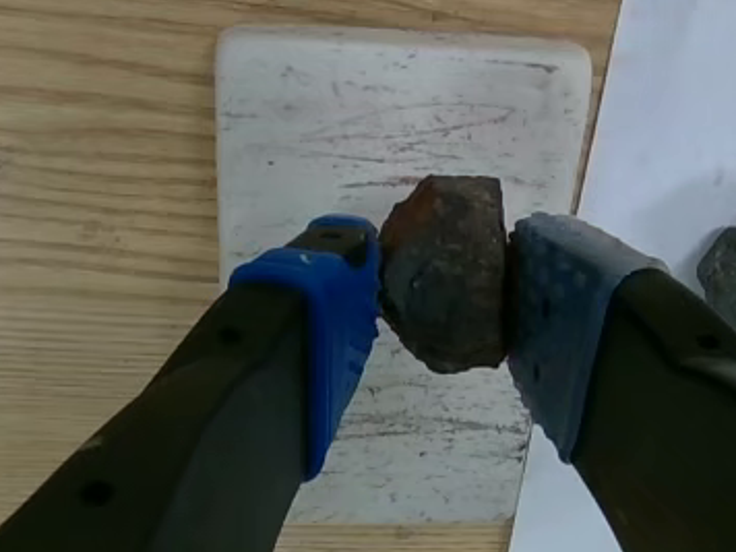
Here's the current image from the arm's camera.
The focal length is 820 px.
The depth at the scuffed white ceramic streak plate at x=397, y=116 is 13.0 cm.
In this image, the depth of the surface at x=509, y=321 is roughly 13.8 cm.
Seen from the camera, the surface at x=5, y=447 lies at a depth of 17.0 cm.
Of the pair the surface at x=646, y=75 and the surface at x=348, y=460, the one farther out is the surface at x=348, y=460.
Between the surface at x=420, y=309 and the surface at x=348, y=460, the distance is 4.4 cm.
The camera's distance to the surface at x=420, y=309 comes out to 13.3 cm.
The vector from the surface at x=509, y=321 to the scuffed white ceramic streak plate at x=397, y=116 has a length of 3.9 cm.
